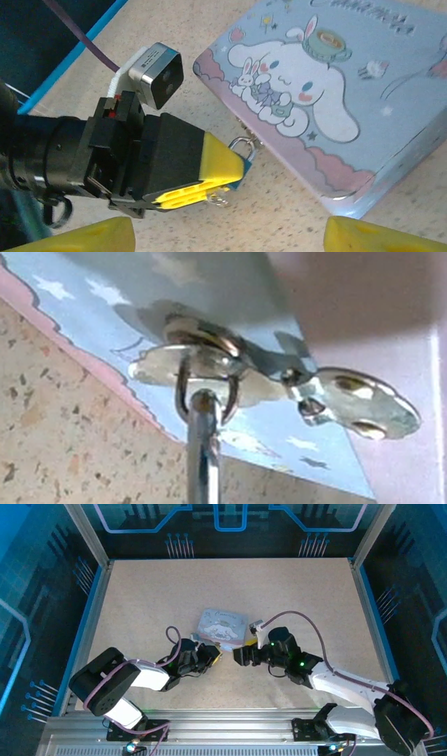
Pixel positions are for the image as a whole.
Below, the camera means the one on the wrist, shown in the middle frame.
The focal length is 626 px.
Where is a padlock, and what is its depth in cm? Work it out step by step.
Position in the image: (366, 403)
Endpoints: (155, 347), (416, 413)
Apparent size = √((416 − 155)² + (413 − 347)²) = 269 px
True size ≈ 3.6 cm
Depth = focal length × true size ÷ apparent size = 626 × 3.6 ÷ 269 = 8.4 cm
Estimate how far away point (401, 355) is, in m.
0.066
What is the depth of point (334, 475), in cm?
12.5
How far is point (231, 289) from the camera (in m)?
0.070
